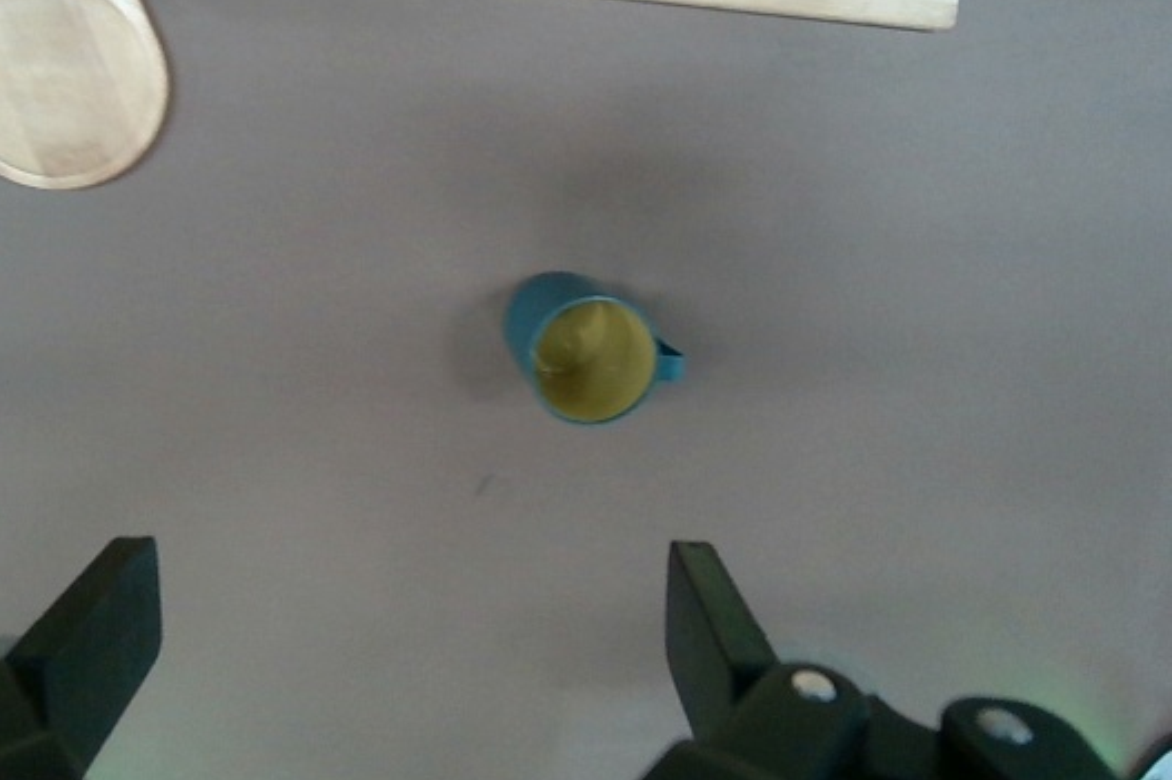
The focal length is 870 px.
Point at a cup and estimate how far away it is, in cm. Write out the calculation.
Pixel: (590, 354)
Edges: (523, 283), (637, 405)
Size in the image = sqrt((637 - 523)**2 + (405 - 283)**2) = 167 px
Physical size ~ 11.5 cm
Distance from the camera = focal length * physical size / size in the image = 870 * 11.5 / 167 = 59.9 cm
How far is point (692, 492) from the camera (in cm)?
65.7
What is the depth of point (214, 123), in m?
0.56
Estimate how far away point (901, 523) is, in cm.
68.7
